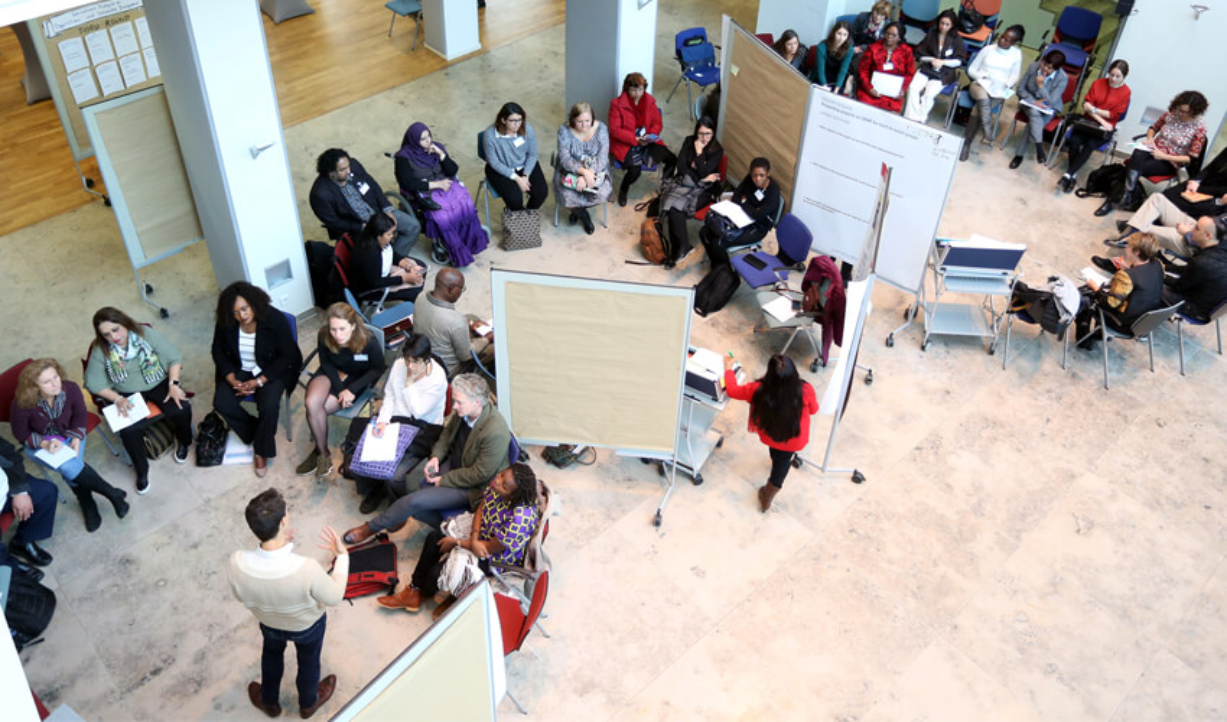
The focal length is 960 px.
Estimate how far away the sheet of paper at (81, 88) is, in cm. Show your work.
Opposite edges: (76, 71), (88, 101)
Physical size ≈ 29.8 cm
Apparent size = √((88 − 76)² + (101 − 71)²) = 32 px
Depth = focal length × physical size ÷ apparent size = 960 × 29.8 ÷ 32 = 894.0 cm
